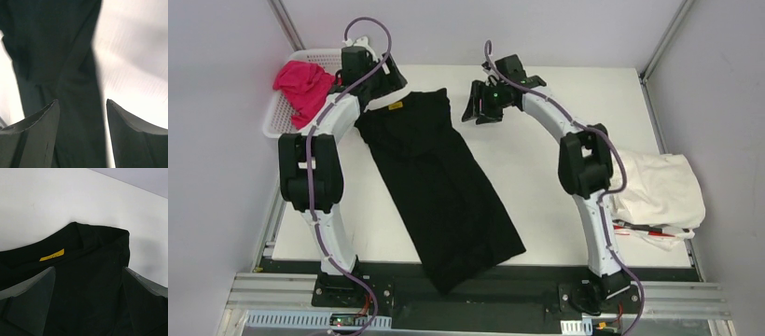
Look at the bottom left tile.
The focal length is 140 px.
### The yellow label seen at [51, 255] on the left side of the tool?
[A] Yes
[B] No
A

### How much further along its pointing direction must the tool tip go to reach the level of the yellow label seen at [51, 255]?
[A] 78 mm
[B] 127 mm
A

